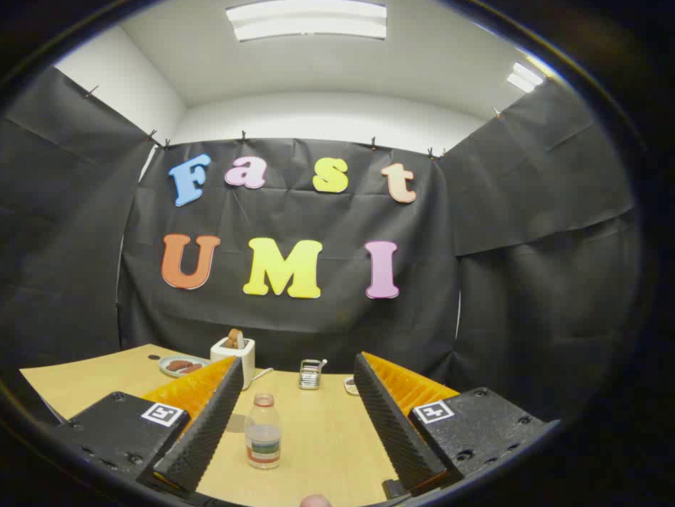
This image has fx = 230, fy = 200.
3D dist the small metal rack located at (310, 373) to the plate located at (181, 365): 471 mm.
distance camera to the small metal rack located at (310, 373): 696 mm.
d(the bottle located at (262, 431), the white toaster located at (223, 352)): 389 mm.
